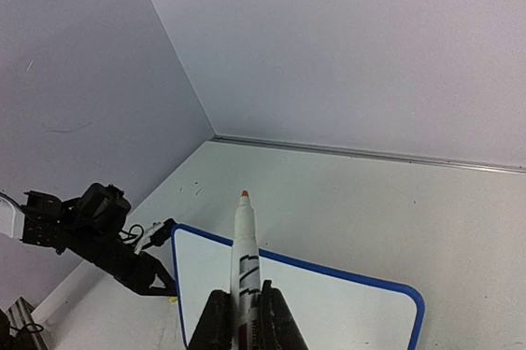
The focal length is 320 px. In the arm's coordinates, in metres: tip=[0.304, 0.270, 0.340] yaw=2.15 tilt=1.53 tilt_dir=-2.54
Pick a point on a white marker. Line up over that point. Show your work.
White marker: pixel (248, 244)
Spot straight below the gripper: below the picture
Offset right in the picture ≈ 0.001 m
Offset up in the picture ≈ 0.020 m
Picture right, in the arm's axes = (cos(yaw), sin(yaw)) = (cos(2.15), sin(2.15)) = (-0.547, 0.837)
Picture up, in the arm's axes = (-sin(yaw), cos(yaw)) = (-0.837, -0.547)
Move = offset right × picture right + offset up × picture up = 0.001 × (-0.547, 0.837) + 0.020 × (-0.837, -0.547) = (-0.017, -0.010) m
Target = tip + move = (0.304, 0.270) + (-0.017, -0.010) = (0.287, 0.260) m
Length of the move = √((-0.017)² + (-0.010)²) = 0.01972 m
Already lined up (within 0.02 m)? 0.01972 < 0.02, so yes
